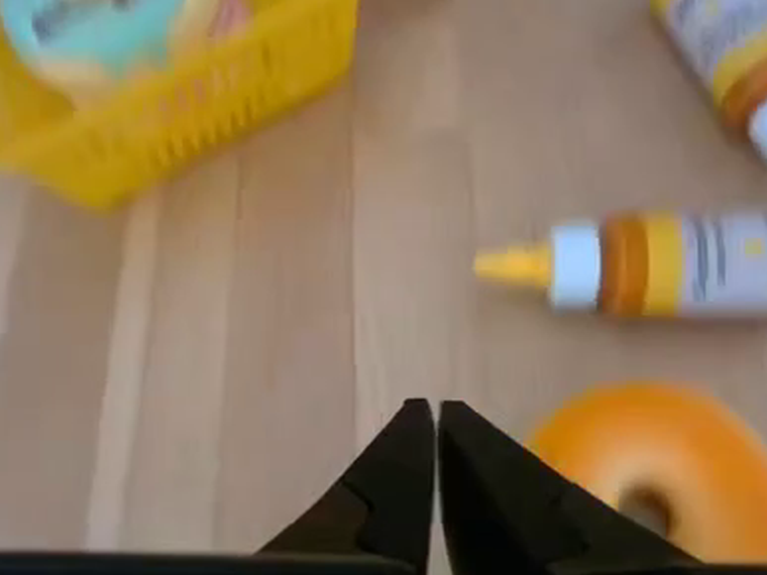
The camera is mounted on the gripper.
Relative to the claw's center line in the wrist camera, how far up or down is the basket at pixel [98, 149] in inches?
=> up: 1.3 in
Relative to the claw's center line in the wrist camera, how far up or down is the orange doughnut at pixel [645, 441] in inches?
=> down: 2.0 in
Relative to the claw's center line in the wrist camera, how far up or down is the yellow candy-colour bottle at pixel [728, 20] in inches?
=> up: 3.0 in
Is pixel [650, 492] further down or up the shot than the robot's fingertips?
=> down
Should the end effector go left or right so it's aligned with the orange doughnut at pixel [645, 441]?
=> right
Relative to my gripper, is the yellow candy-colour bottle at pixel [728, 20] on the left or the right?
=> right
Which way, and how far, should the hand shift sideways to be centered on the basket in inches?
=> left: 4.3 in
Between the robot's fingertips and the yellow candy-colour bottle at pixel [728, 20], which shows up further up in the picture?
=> the yellow candy-colour bottle at pixel [728, 20]
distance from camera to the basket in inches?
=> about 9.1 in
